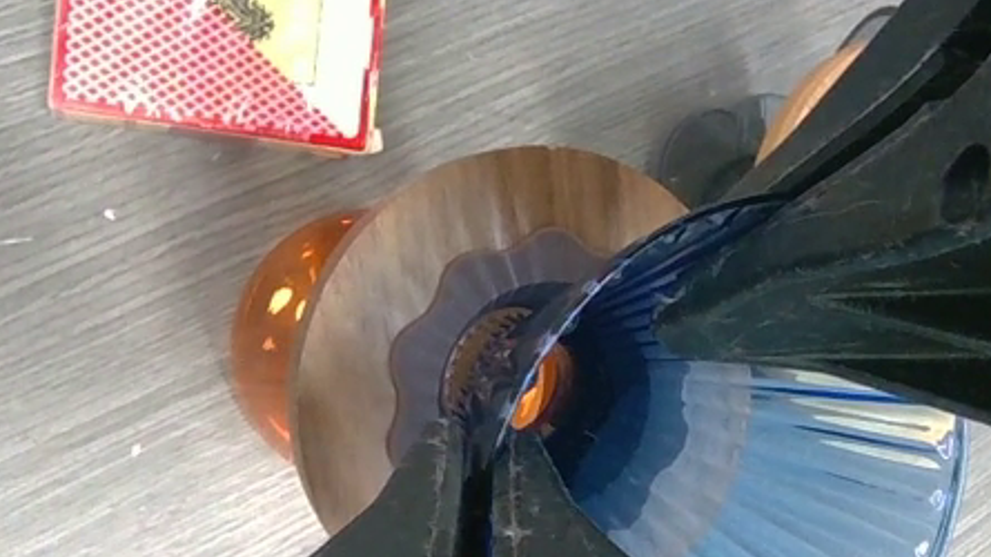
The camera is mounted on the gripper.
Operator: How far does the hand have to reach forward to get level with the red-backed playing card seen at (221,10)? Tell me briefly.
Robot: Approx. 16.7 cm.
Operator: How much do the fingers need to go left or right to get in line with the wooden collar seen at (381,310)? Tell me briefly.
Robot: Estimate: 1.7 cm to the left.
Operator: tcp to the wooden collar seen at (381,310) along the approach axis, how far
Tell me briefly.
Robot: 3.4 cm in the pointing direction.
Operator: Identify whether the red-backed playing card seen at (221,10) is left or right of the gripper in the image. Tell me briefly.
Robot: Left, I think.
